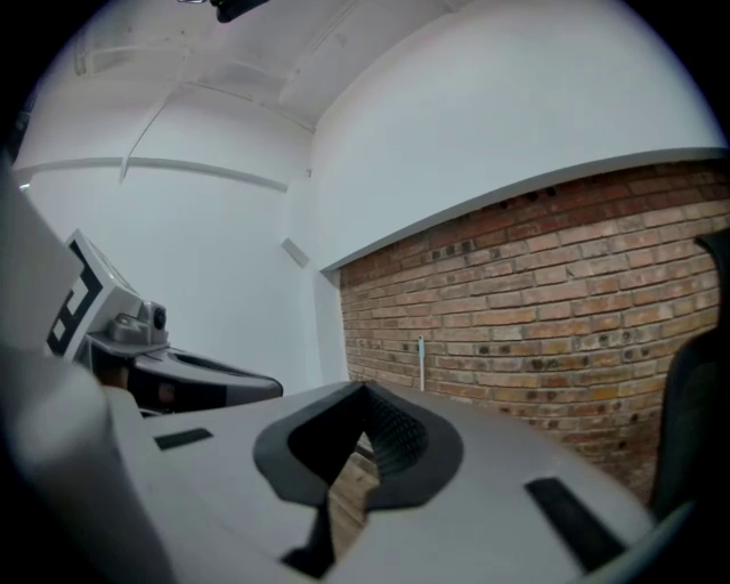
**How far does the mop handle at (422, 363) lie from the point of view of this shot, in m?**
It's 0.699 metres away.

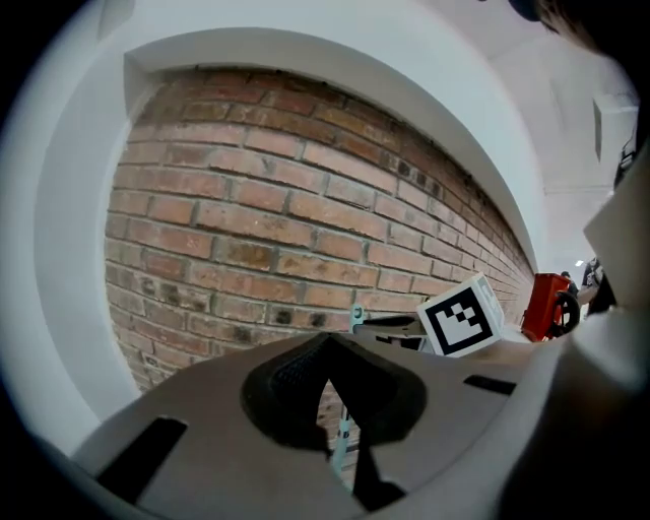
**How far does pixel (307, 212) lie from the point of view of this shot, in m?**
It's 0.295 metres away.

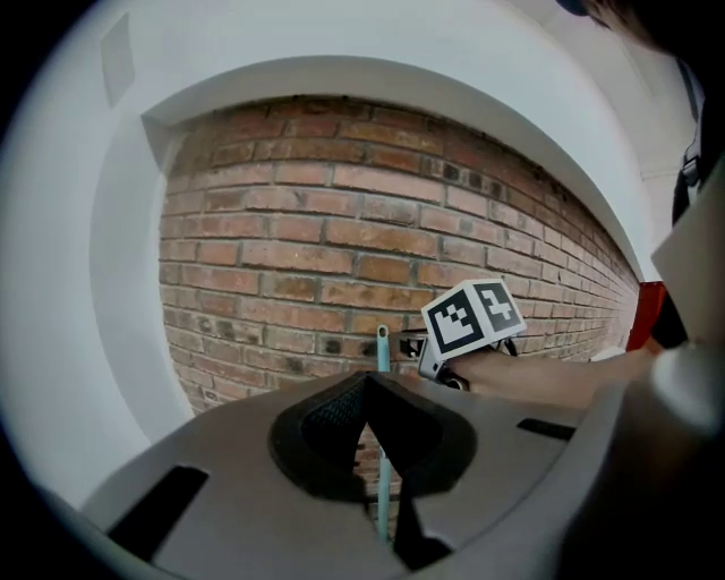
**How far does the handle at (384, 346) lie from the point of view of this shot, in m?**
It's 0.331 metres away.

